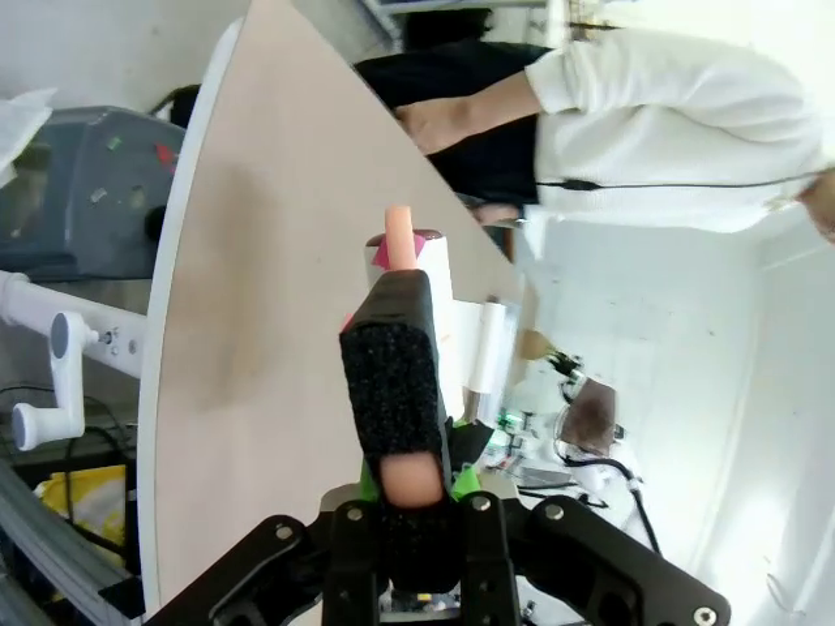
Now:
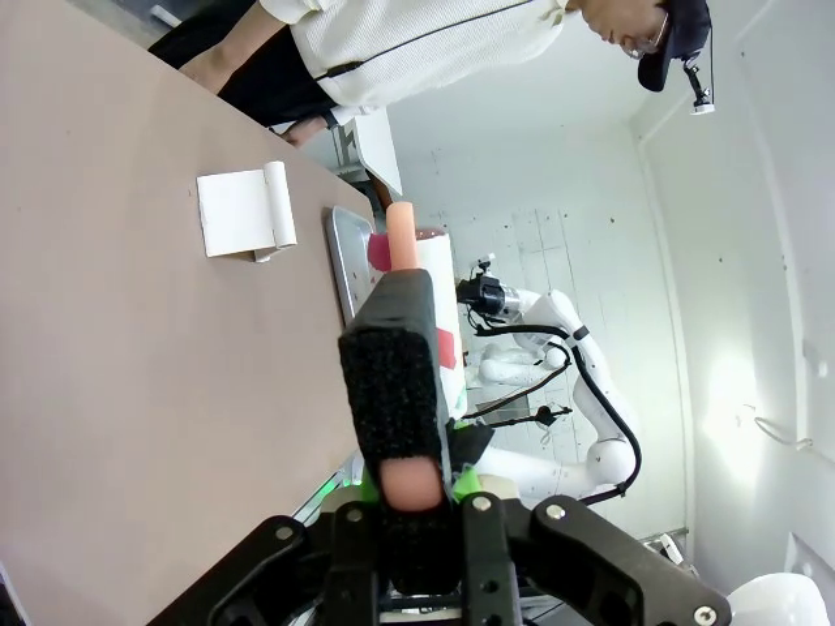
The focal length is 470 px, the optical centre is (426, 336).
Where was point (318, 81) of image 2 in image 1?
[542, 185]
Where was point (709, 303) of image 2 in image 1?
[768, 448]
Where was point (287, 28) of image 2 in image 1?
[538, 115]
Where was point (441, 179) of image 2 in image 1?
[566, 232]
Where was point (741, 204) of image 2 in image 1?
out of view
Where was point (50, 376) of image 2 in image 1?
hidden
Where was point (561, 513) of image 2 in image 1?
on the gripper
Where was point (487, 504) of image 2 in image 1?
on the gripper
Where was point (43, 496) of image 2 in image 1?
out of view
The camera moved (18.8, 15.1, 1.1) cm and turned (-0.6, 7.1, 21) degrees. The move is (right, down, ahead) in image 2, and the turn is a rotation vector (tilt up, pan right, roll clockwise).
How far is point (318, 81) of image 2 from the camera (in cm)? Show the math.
In image 1: (542, 185)
Lens distortion: too large to triangulate
Depth ≈ 73.4 cm
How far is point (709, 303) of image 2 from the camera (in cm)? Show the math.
In image 1: (768, 448)
Lens distortion: too large to triangulate
Depth ≈ 299.5 cm
